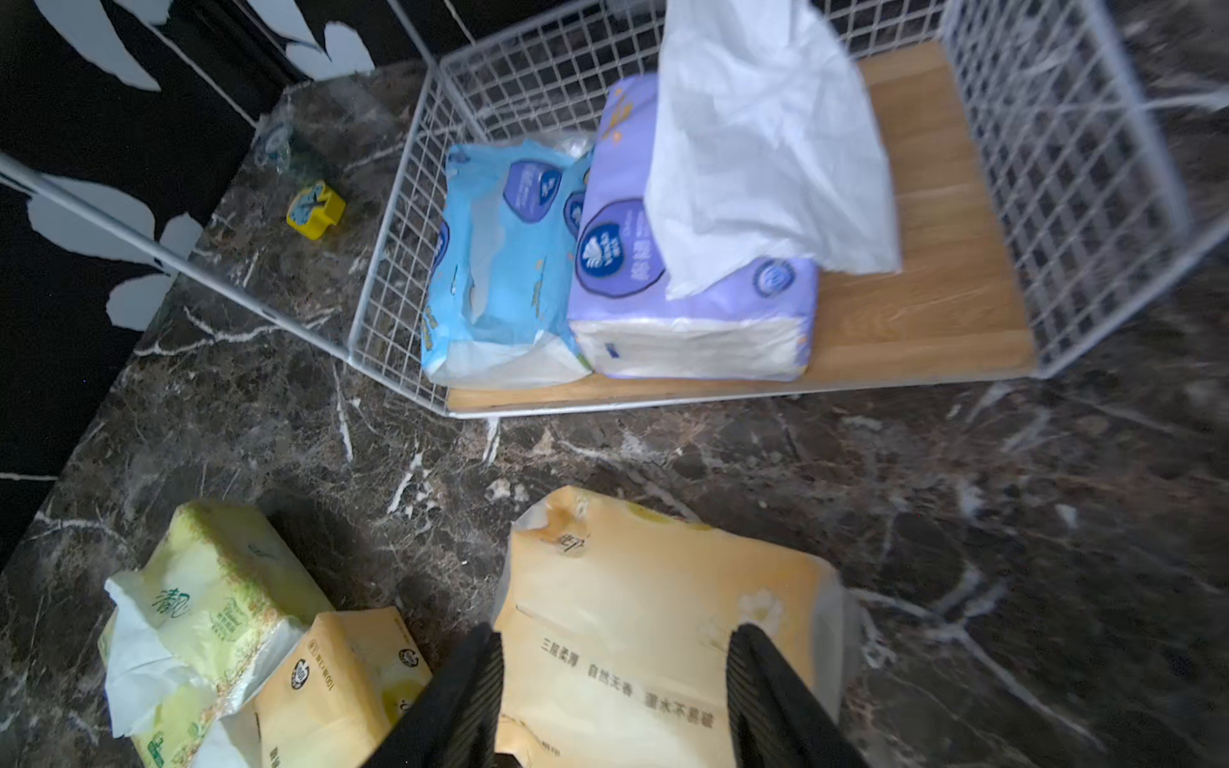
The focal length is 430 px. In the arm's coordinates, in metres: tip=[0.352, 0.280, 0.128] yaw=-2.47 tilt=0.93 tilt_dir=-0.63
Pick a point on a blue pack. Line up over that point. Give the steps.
Blue pack: at (497, 337)
Where the gripper would land: (669, 626)
Offset right in the picture ≈ -0.073 m
Offset up in the picture ≈ 0.113 m
Picture right, in the arm's axes = (cos(yaw), sin(yaw)) = (cos(-2.47), sin(-2.47)) = (-0.783, -0.622)
Picture up, in the arm's axes = (-sin(yaw), cos(yaw)) = (0.622, -0.783)
Move = offset right * picture right + offset up * picture up = -0.073 * (-0.783, -0.622) + 0.113 * (0.622, -0.783) = (0.127, -0.043) m
Target = tip + move = (0.352, 0.280) + (0.127, -0.043) = (0.479, 0.237) m
Length of the move = sqrt(0.127^2 + (-0.043)^2) = 0.134 m
Already lined up (within 0.02 m)? 0.134 >= 0.02, so no
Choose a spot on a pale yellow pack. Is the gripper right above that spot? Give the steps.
Pale yellow pack: at (352, 678)
Where the gripper would land: (669, 626)
Offset right in the picture ≈ -0.143 m
Offset up in the picture ≈ -0.022 m
Picture right, in the arm's axes = (cos(yaw), sin(yaw)) = (cos(-2.47), sin(-2.47)) = (-0.783, -0.622)
Picture up, in the arm's axes = (-sin(yaw), cos(yaw)) = (0.622, -0.783)
Move = offset right * picture right + offset up * picture up = -0.143 * (-0.783, -0.622) + (-0.022) * (0.622, -0.783) = (0.098, 0.106) m
Target = tip + move = (0.352, 0.280) + (0.098, 0.106) = (0.450, 0.386) m
Length of the move = sqrt(0.098^2 + 0.106^2) = 0.144 m
Lined up (within 0.02 m)? 0.144 >= 0.02, so no
